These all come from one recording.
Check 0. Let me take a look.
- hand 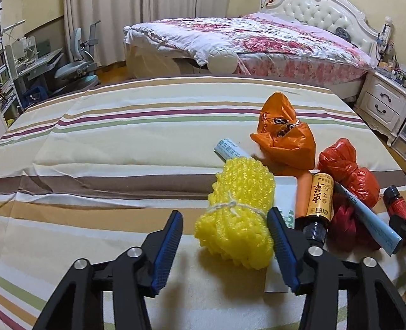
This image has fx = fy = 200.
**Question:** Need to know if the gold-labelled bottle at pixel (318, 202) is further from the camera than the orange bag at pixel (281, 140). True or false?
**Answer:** false

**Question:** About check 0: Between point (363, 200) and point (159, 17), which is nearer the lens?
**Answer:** Of the two, point (159, 17) and point (363, 200), the one nearest the camera is point (363, 200).

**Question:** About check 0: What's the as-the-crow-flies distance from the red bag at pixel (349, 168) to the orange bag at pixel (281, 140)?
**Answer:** The red bag at pixel (349, 168) and the orange bag at pixel (281, 140) sit about 0.073 metres from each other.

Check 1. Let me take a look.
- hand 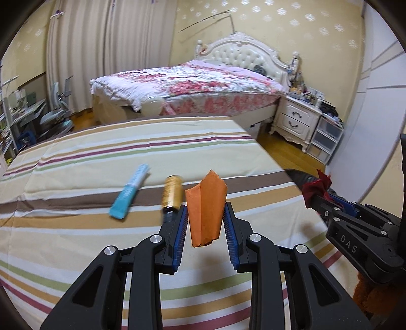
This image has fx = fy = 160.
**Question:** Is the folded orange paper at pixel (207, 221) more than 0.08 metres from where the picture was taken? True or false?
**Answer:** true

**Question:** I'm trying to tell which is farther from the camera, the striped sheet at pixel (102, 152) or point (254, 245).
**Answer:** Of the striped sheet at pixel (102, 152) and point (254, 245), the more remote from the camera is the striped sheet at pixel (102, 152).

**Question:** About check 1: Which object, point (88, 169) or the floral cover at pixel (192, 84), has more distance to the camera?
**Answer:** Ranking point (88, 169) and the floral cover at pixel (192, 84) by depth, the farther comes out as the floral cover at pixel (192, 84).

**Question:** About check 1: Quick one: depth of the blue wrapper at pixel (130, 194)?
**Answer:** Relative to the camera, the blue wrapper at pixel (130, 194) sits at a depth of 0.191 metres.

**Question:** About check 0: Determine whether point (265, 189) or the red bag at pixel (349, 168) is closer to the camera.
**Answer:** Of point (265, 189) and the red bag at pixel (349, 168), the one in front from the camera's view is point (265, 189).

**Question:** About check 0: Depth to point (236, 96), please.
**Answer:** From the lens, point (236, 96) is about 0.298 metres away.

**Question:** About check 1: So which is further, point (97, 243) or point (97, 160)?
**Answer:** As for point (97, 243) and point (97, 160), the farther away is point (97, 160).

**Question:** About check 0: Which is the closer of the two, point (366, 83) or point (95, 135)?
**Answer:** Out of point (366, 83) and point (95, 135), closest to the camera is point (95, 135).

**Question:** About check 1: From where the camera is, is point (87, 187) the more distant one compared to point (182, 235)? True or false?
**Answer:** true

